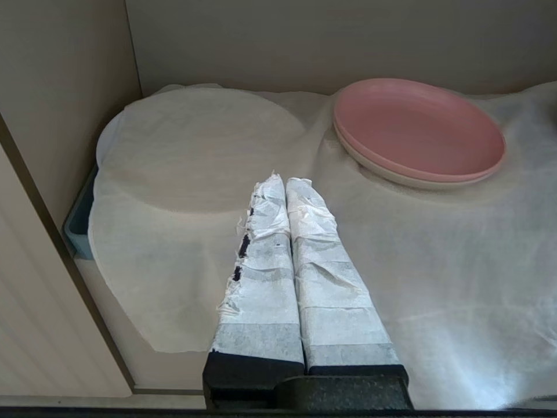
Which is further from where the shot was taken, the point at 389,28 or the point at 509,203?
the point at 389,28

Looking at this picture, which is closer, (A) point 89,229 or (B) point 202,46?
(A) point 89,229

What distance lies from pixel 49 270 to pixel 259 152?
26.2 centimetres

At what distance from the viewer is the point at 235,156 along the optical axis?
17.30 inches

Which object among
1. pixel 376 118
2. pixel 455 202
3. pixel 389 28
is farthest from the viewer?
pixel 389 28

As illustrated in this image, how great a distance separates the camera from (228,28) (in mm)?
574

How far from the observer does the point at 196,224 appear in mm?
353

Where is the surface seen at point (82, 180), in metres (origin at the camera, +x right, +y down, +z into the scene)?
(-0.220, -0.032, 0.409)

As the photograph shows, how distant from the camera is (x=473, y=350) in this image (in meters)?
0.351

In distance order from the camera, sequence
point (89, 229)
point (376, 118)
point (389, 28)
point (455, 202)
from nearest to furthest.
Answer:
point (89, 229)
point (455, 202)
point (376, 118)
point (389, 28)

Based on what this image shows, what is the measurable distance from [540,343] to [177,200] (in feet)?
1.198

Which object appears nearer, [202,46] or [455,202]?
[455,202]

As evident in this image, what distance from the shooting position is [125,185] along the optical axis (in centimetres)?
37.3

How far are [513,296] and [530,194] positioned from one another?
12.3 centimetres

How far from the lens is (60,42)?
1.168 feet

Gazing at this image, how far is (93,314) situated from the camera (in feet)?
1.477

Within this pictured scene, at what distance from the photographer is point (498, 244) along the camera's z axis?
15.74 inches

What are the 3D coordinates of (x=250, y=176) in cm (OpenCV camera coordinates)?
(-3.1, -3.5, 41.4)

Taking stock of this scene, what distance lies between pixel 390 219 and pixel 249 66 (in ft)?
1.202

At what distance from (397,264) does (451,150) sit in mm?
182

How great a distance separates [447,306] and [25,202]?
392 mm

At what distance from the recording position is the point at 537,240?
40.9 centimetres

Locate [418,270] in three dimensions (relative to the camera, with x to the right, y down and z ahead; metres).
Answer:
(0.135, 0.060, 0.378)
